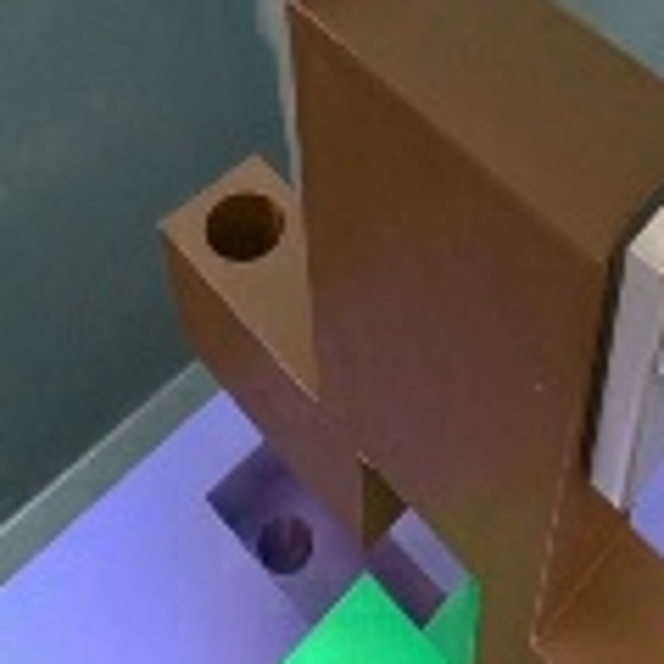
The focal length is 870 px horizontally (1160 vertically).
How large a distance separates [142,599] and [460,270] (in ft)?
0.549

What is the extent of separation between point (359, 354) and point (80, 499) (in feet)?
0.713

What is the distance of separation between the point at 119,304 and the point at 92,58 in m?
0.071

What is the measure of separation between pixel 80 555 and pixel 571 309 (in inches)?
7.88

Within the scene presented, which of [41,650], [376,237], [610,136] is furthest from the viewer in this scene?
[41,650]

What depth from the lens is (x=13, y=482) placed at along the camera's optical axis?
0.345m

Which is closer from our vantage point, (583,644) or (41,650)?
(583,644)

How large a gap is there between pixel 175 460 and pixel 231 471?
0.061ft

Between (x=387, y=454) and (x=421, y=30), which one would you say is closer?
(x=421, y=30)

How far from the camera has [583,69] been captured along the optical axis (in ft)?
0.404

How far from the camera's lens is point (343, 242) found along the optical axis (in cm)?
15.0

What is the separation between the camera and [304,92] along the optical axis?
14.2cm

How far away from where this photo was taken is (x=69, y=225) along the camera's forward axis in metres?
0.341

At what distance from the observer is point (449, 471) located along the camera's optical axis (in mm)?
151

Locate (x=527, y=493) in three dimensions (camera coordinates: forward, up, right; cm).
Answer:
(13.4, -1.9, 3.1)

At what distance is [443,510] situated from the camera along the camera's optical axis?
161 mm

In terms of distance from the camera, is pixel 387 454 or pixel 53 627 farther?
pixel 53 627

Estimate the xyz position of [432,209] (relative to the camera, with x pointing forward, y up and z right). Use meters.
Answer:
(0.125, 0.013, 0.014)

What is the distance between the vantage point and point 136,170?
13.93 inches

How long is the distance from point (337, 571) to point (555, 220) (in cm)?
19.4

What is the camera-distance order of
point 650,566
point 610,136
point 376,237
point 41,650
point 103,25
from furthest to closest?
1. point 103,25
2. point 41,650
3. point 650,566
4. point 376,237
5. point 610,136

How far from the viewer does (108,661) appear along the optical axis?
0.249 m

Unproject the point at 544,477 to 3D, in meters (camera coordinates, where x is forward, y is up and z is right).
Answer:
(0.128, -0.016, 0.032)
